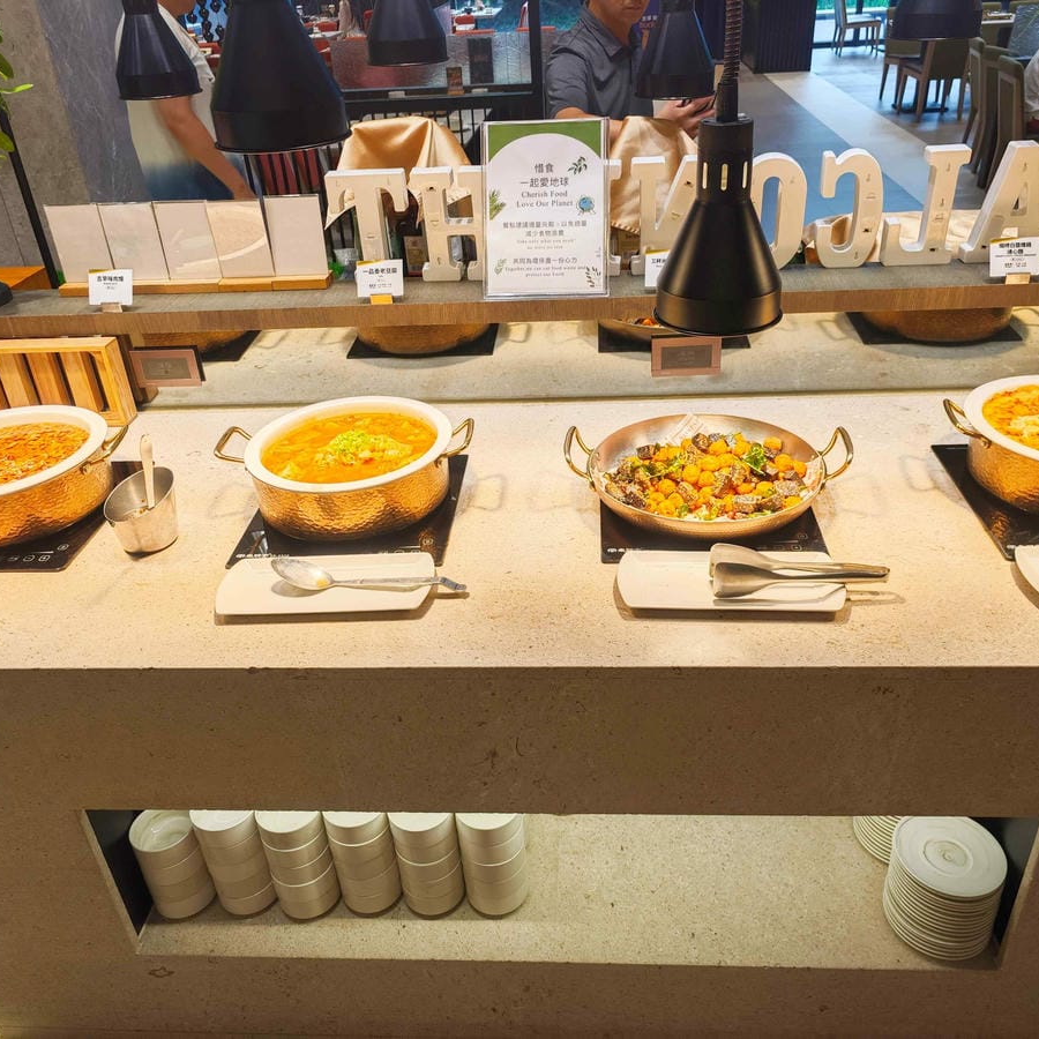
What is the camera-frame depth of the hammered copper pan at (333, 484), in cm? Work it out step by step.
Edge pixels: (234, 463), (472, 418)
True span parallel to the image plane ≈ 37.1 cm
Span in pixels = √((472 − 234)² + (463 − 418)²) = 242 px
Focal length ≈ 920 px
Depth = focal length × true span ÷ span in pixels = 920 × 37.1 ÷ 242 = 141.0 cm
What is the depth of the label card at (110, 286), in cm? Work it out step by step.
Edge pixels: (88, 288), (133, 288)
True span parallel to the image plane ≈ 8.1 cm
Span in pixels = 133 − 88 = 45 px
Depth = focal length × true span ÷ span in pixels = 920 × 8.1 ÷ 45 = 165.6 cm
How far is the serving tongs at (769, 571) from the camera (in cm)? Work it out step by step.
Edge pixels: (708, 571), (889, 571)
True span parallel to the image plane ≈ 22.3 cm
Span in pixels = 889 − 708 = 181 px
Depth = focal length × true span ÷ span in pixels = 920 × 22.3 ÷ 181 = 113.3 cm
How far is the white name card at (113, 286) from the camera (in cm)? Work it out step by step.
Edge pixels: (87, 288), (133, 288)
True span parallel to the image plane ≈ 8.2 cm
Span in pixels = 133 − 87 = 46 px
Depth = focal length × true span ÷ span in pixels = 920 × 8.2 ÷ 46 = 164.0 cm
